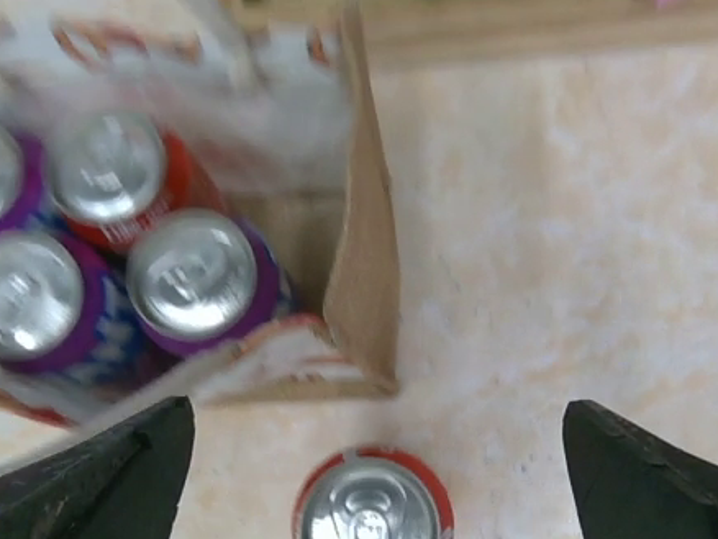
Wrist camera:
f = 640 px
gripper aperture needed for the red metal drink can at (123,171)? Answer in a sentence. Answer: A gripper closing on the red metal drink can at (123,171) needs an opening of about 61 millimeters.
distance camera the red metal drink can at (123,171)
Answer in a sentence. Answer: The distance from the camera to the red metal drink can at (123,171) is 278 millimeters.
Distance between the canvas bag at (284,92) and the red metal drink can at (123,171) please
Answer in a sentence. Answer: The Euclidean distance from the canvas bag at (284,92) to the red metal drink can at (123,171) measures 78 millimeters.
